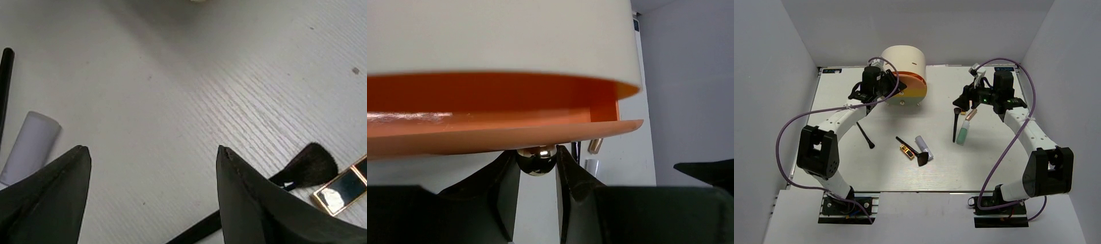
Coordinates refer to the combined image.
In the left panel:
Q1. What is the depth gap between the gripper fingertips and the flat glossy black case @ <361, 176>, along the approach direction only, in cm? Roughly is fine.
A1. Along the gripper's pointing direction, the flat glossy black case @ <361, 176> lies ahead of the fingertips by 7 centimetres.

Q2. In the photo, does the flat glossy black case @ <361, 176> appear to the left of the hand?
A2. nope

